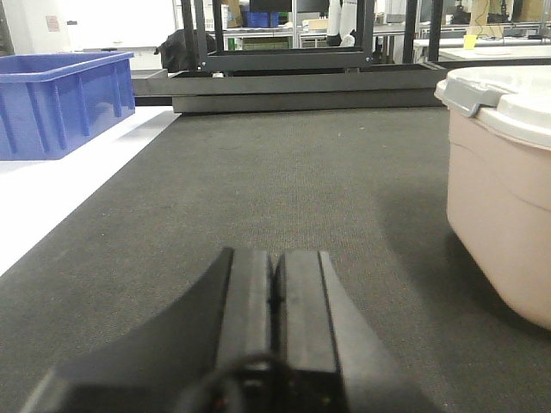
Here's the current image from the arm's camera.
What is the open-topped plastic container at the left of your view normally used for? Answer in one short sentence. It is normally used for storing or carrying things.
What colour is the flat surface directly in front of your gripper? Dark grey
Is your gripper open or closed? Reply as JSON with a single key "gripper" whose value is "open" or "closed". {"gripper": "closed"}
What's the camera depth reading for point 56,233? Approximately 481mm.
